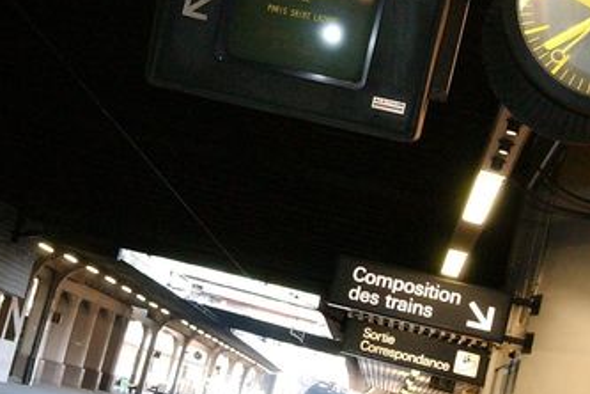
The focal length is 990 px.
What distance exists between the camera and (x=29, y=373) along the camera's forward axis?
28.6 metres

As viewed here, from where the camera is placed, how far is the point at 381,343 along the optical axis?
37.2 ft

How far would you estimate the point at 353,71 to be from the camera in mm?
3649

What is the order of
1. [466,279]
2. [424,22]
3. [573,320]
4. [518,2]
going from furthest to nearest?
[466,279], [573,320], [424,22], [518,2]

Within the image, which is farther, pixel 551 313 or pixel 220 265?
pixel 220 265

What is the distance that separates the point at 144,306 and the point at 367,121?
33.8 meters

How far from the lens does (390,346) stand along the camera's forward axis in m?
11.4

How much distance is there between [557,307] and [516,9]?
4905mm

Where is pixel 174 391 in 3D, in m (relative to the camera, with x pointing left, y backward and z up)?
(5.91, -48.18, -9.53)

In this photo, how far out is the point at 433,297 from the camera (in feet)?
27.1

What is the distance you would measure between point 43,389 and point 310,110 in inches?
1029

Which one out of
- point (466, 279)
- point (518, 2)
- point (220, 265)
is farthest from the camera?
point (220, 265)

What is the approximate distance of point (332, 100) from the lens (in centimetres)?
362

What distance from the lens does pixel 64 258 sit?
26048 mm

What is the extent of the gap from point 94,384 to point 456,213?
2768 centimetres

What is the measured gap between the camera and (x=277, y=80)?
12.0 ft

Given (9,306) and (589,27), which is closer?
(589,27)

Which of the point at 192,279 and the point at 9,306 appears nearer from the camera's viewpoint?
the point at 9,306

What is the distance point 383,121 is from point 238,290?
97.3 ft

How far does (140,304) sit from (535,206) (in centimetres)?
2887

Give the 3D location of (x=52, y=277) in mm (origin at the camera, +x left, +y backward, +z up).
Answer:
(7117, -28591, -2364)

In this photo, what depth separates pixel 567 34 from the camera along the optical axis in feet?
10.1

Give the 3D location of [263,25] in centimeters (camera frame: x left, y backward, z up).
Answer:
(12, -370, 64)
